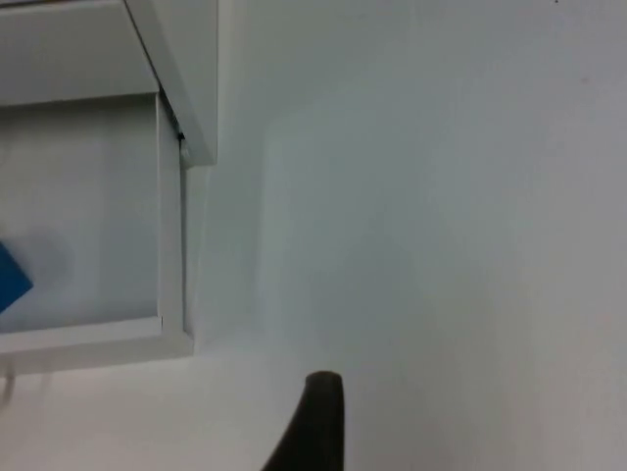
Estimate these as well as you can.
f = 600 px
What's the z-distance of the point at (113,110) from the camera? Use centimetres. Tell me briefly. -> Looks like 50.6 cm.
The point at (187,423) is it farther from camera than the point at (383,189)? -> No.
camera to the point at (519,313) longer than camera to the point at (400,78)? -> No.
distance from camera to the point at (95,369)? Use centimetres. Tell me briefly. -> Maybe 42.4 cm.
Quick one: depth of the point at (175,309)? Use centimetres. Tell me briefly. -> Roughly 40.5 cm.
